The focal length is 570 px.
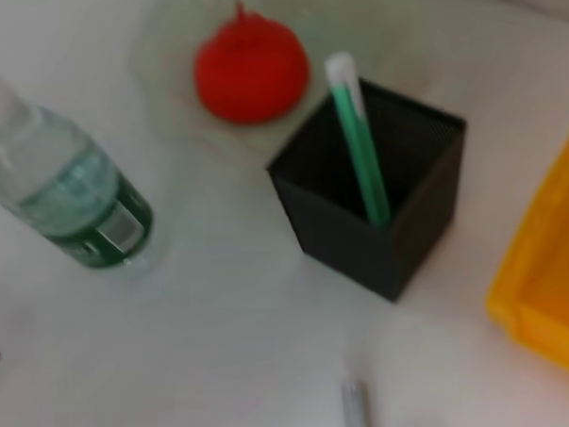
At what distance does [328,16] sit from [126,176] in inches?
8.11

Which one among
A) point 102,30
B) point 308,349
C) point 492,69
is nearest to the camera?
point 308,349

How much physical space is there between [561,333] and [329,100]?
0.157 meters

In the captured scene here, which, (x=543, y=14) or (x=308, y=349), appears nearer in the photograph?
(x=308, y=349)

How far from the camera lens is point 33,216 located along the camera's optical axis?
30.7cm

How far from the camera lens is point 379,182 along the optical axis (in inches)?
12.57

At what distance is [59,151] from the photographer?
29.6 cm

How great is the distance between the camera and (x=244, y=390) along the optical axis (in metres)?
0.338

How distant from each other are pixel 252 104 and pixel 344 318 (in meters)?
0.162

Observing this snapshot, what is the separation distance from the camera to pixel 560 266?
1.094 ft

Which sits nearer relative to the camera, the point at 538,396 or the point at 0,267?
the point at 538,396

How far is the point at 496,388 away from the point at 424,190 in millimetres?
123

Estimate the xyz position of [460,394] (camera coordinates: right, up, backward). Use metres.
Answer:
(0.095, -0.099, -0.313)

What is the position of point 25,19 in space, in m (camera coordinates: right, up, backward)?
(-0.256, 0.192, -0.572)

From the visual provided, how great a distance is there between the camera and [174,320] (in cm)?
37.1

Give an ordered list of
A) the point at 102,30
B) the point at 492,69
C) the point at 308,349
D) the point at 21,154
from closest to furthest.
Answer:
the point at 21,154 < the point at 308,349 < the point at 492,69 < the point at 102,30

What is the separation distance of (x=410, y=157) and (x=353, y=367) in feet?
0.410

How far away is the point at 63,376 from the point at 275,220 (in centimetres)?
16.9

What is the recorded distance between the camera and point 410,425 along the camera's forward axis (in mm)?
310

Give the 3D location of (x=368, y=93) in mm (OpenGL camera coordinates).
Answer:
(44, 63, -301)

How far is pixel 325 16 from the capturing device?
466 mm

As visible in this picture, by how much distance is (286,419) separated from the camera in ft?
1.067

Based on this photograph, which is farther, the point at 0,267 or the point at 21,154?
the point at 0,267
